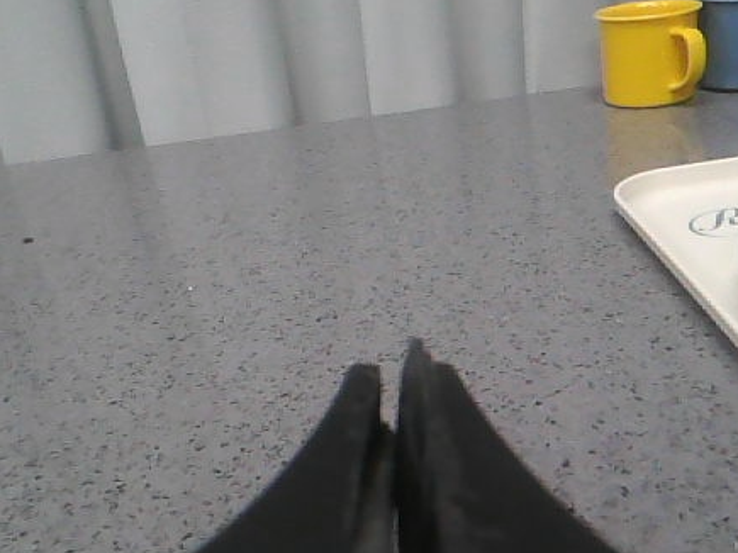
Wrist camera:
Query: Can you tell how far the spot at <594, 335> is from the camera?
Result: 31.6 centimetres
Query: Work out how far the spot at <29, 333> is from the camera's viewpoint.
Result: 40.1 centimetres
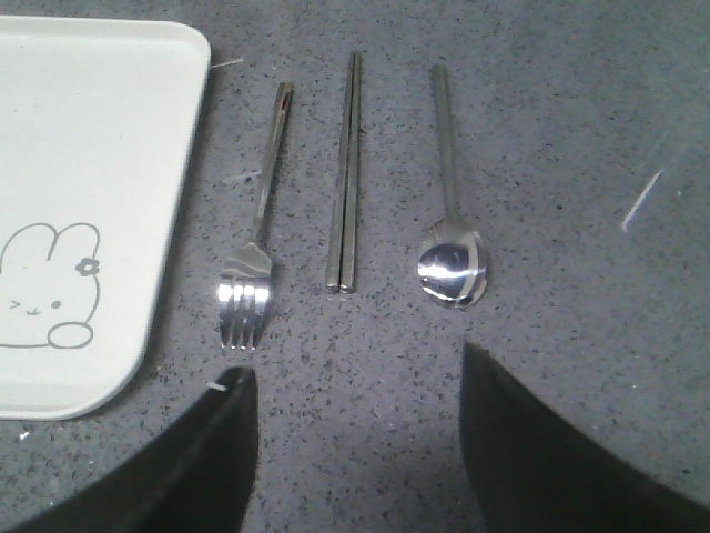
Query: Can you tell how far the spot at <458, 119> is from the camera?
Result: 34.8 centimetres
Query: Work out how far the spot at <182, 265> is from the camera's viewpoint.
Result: 28.4 centimetres
